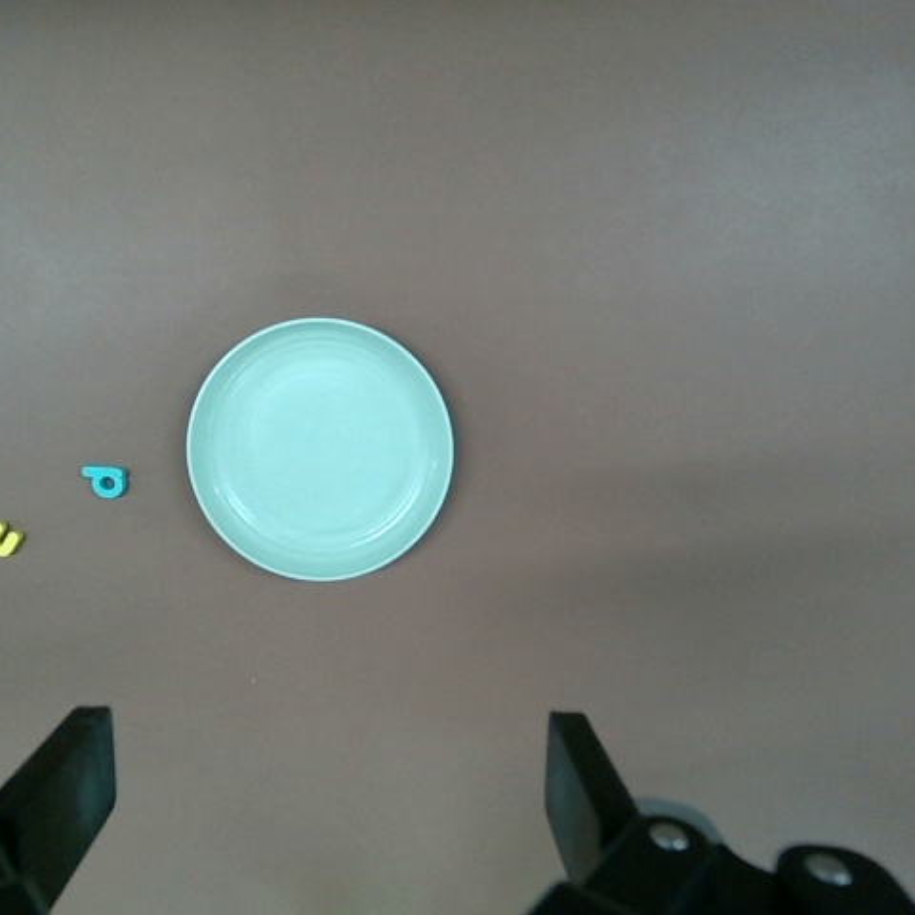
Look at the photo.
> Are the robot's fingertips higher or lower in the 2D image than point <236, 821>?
Higher.
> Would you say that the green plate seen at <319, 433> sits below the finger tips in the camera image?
No.
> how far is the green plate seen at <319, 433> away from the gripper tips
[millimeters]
417 mm.
